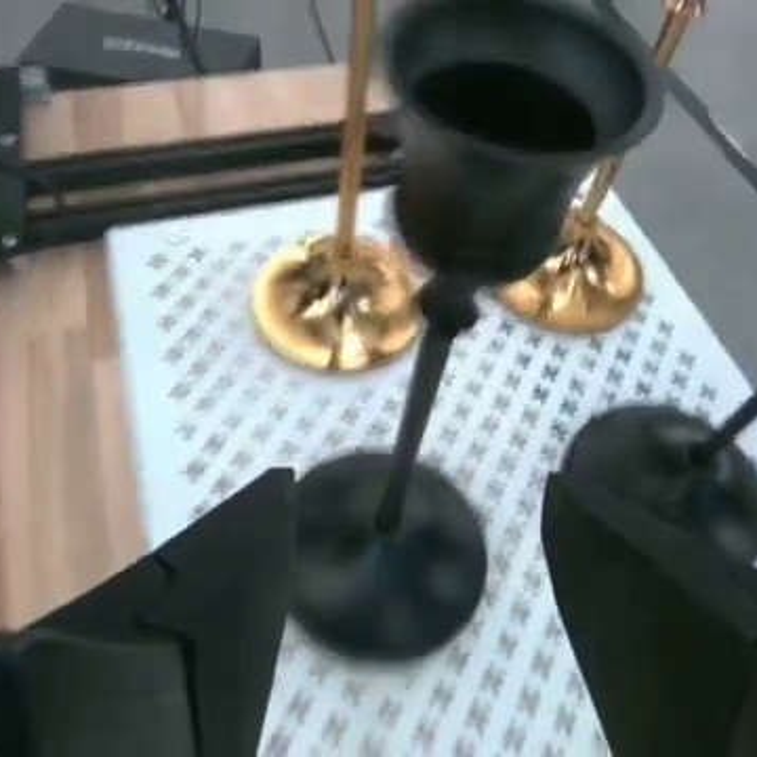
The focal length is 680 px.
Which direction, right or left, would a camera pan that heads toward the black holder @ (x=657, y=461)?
right
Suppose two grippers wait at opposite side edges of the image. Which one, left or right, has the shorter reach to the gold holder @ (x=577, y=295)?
right
